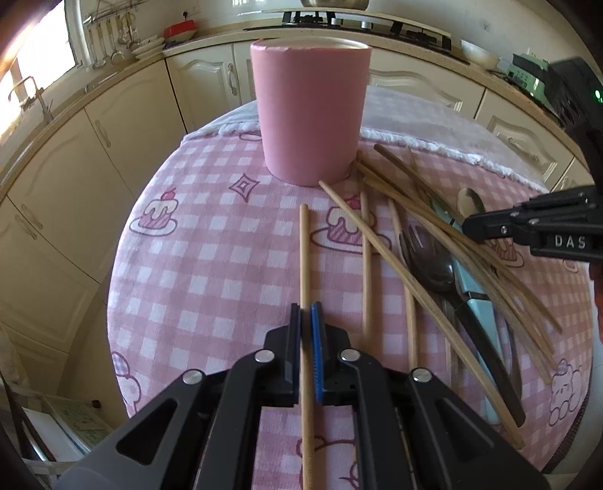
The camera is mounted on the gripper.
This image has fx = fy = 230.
what depth is the tall pink cup @ (310, 113) at Answer: About 127 mm.
More than 230 mm between the camera and the single wooden chopstick @ (303, 256)? (Y/N) Answer: N
How far does the camera sit from pixel (490, 343)? Answer: Somewhere near 101 mm.
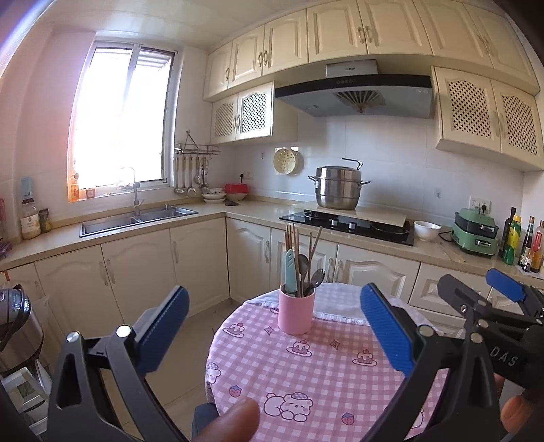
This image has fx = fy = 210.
what depth is pixel (276, 392) at Answer: About 287 mm.
More than 210 mm between the camera and the pink cup @ (296, 311)? (Y/N) Answer: Y
How far does the camera sit from pixel (287, 71)? Answer: Somewhere near 1099 mm.
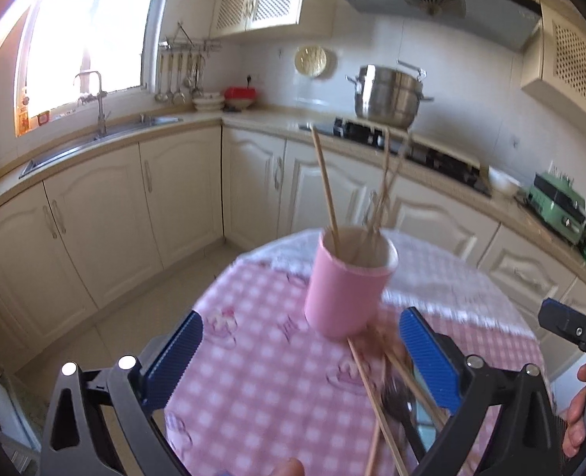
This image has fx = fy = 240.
what depth is pixel (249, 220) at Answer: About 1232 mm.
More than 300 mm between the camera and pixel (449, 233)? (Y/N) Answer: Y
How far does the camera sit from pixel (242, 79)? Answer: Somewhere near 1524 mm.
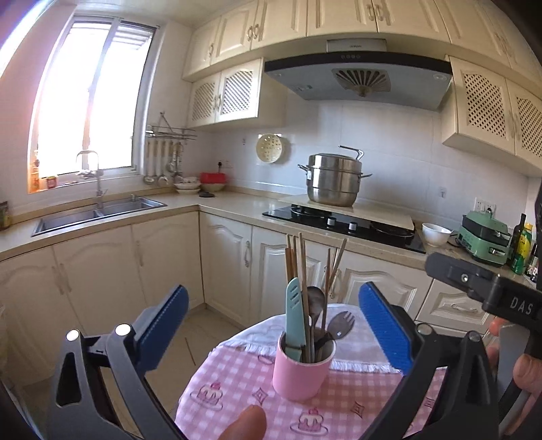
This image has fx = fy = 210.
what depth is the pink checked cloth @ (237, 382) at Answer: About 269 mm.
More than 200 mm between the camera and the dark spork @ (341, 325)? (Y/N) Answer: Y
How far does the camera sit from pixel (309, 403)? Answer: Somewhere near 234 mm.
